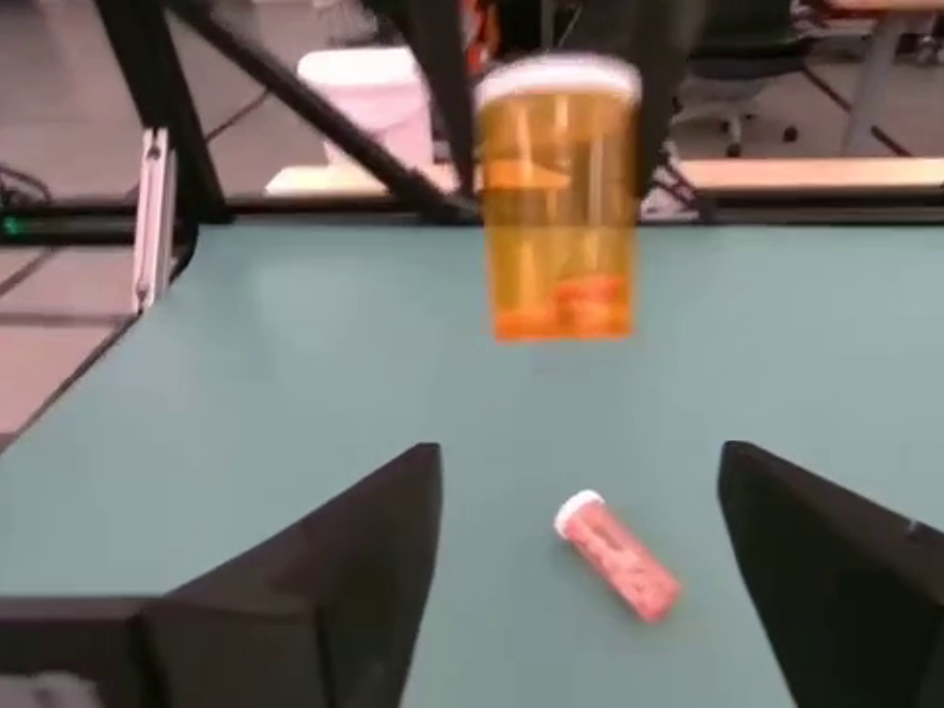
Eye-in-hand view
Query: How far must you still advance to be level with the pink bottle? [cm] No need to be exact.
Result: 16 centimetres
Query: In gripper-forward terms, how far away is the white cap at (551, 71) from the tips? [cm] No need to be exact.
Result: 7 centimetres
Query: Which way to the pink bottle from the tool tip, left or right?
Result: Right
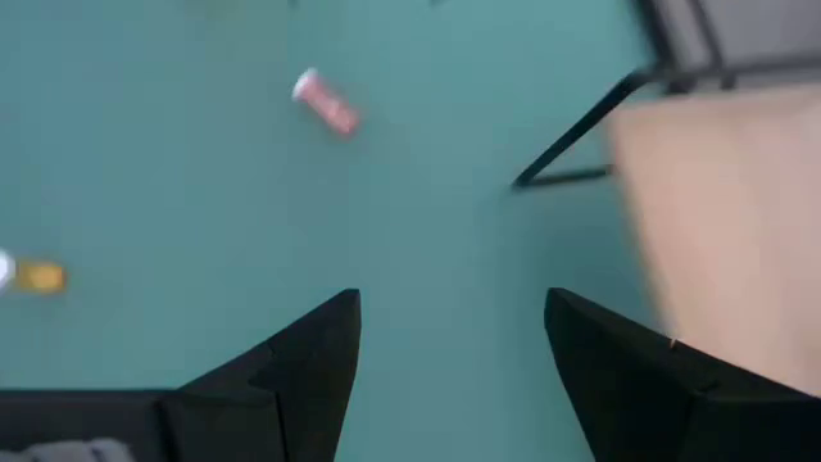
Query: How far must you still advance to be level with the white cap at (7, 262)? [cm] No need to be exact.
Result: 15 centimetres
Query: In gripper-forward terms, how far away is the bottle at (27, 276) from the tips? [cm] No need to be exact.
Result: 17 centimetres
Query: Which way to the bottle at (27, 276) from the tool tip, left or right?
Result: Left
